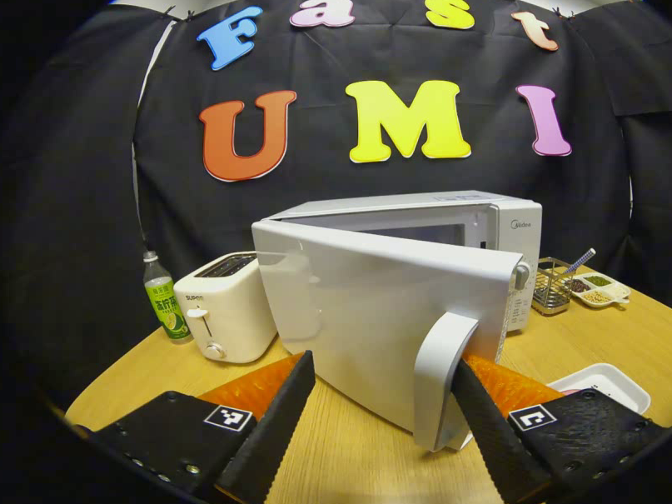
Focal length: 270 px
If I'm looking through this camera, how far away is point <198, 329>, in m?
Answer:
0.356 metres
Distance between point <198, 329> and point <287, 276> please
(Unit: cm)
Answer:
21.9 centimetres
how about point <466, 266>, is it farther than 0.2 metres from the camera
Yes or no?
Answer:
no
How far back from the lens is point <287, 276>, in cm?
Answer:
26.2 centimetres
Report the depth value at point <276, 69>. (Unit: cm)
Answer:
60.2 centimetres
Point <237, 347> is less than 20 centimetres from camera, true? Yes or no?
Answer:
no
